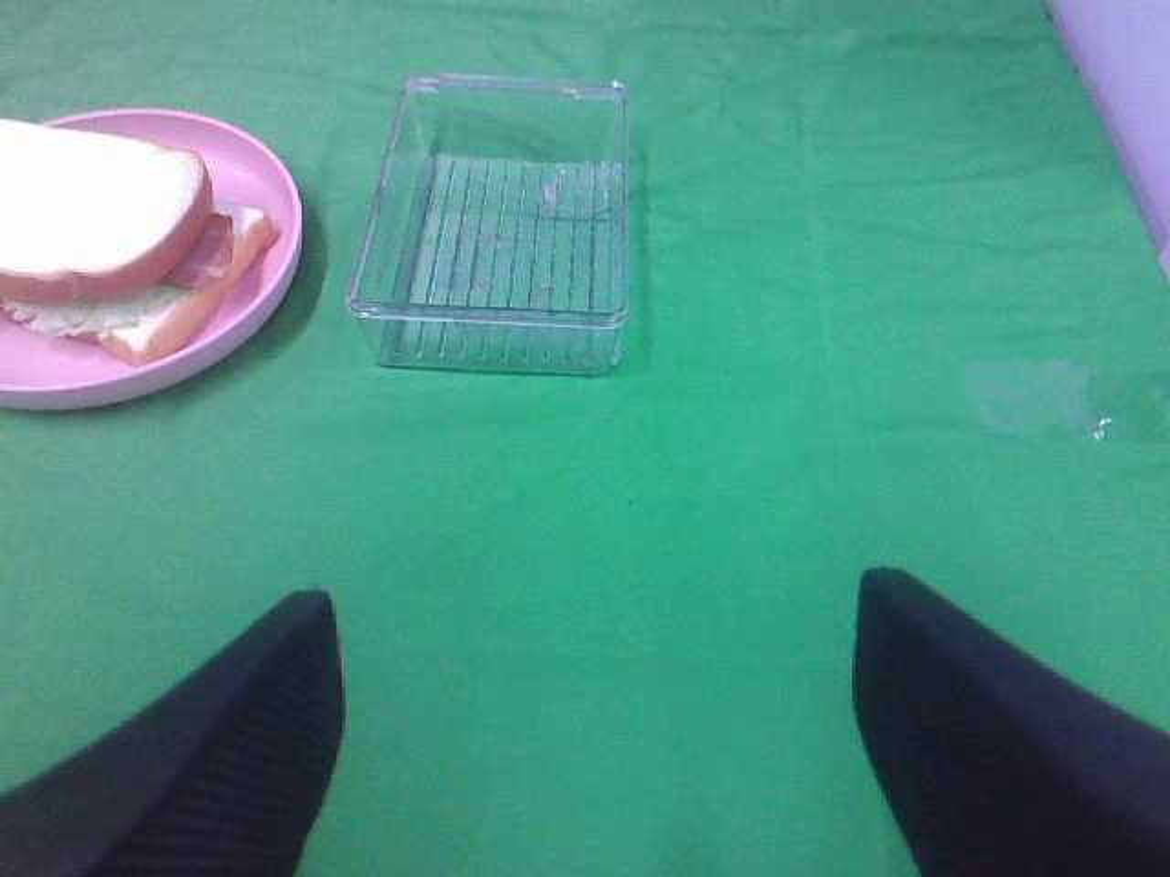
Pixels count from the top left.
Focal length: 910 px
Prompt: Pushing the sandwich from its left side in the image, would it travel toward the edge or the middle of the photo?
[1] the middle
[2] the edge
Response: [1]

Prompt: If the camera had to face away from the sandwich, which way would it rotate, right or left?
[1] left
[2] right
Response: [2]

